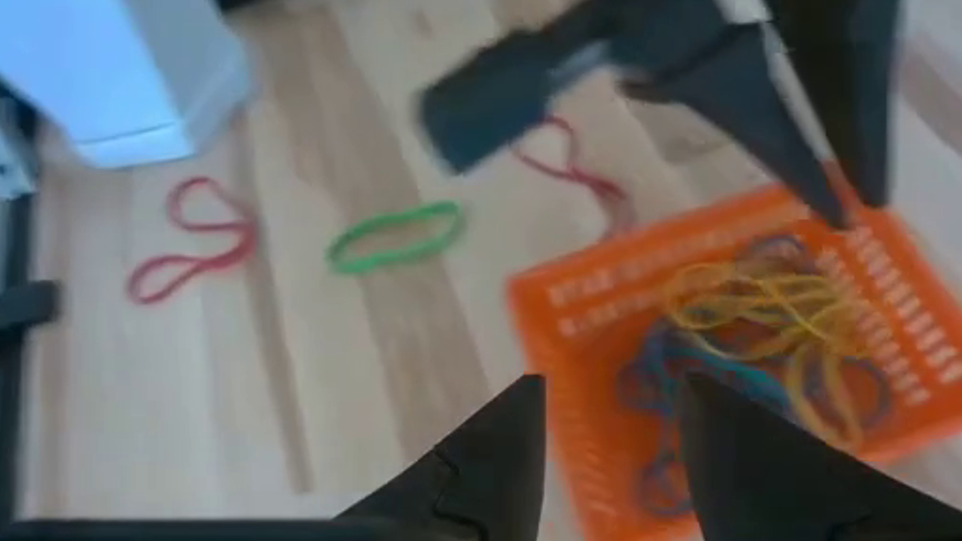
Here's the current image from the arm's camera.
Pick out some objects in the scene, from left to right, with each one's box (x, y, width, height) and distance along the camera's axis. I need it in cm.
- red rubber band: [127, 176, 130, 129]; 35.6 cm
- green rubber band: [325, 201, 140, 73]; 33.0 cm
- red rubber band: [512, 115, 123, 125]; 32.8 cm

